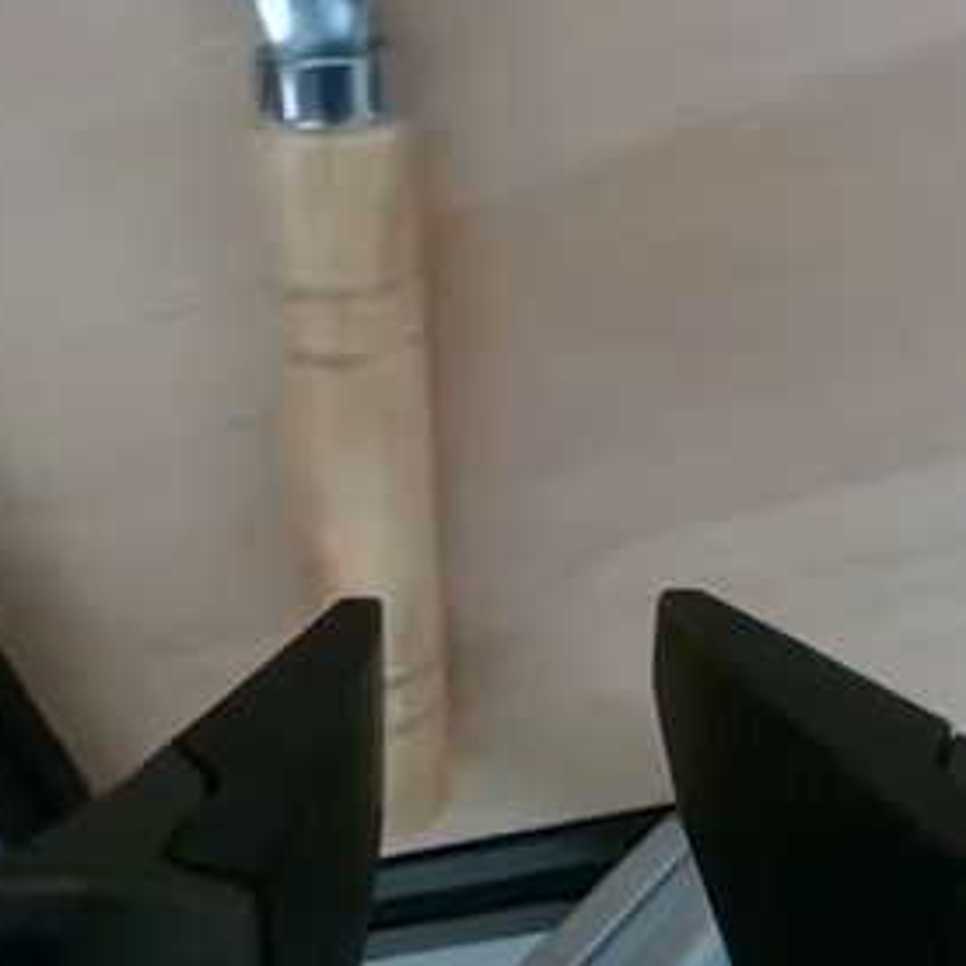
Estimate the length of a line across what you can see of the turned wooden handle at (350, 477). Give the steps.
Real size ≈ 1.7 cm
Edges: (295, 483), (431, 470)
Apparent size = √((431 − 295)² + (483 − 470)²) = 137 px
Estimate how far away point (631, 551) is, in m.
0.144
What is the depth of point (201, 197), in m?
0.130
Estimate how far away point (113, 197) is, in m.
0.132
